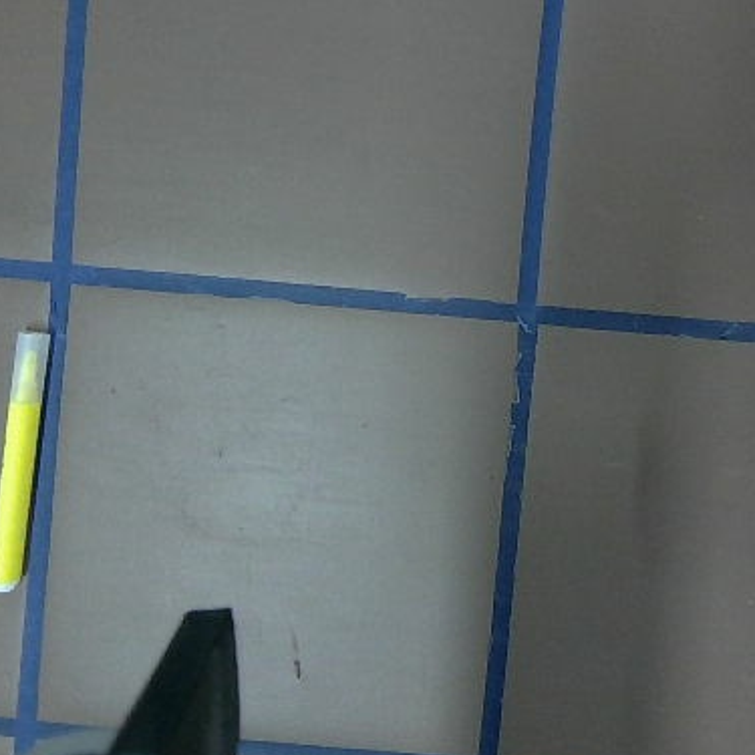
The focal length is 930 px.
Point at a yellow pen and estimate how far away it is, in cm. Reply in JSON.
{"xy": [15, 464], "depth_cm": 47.0}
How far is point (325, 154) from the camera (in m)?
0.474
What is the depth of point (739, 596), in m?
0.483
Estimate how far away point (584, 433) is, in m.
0.479
